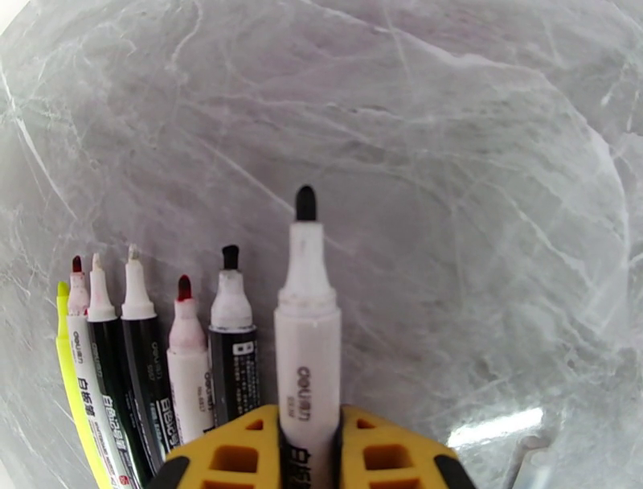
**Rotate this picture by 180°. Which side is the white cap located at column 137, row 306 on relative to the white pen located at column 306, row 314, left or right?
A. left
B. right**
B. right

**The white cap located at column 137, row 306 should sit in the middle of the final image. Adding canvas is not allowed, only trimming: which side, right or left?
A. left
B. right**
B. right

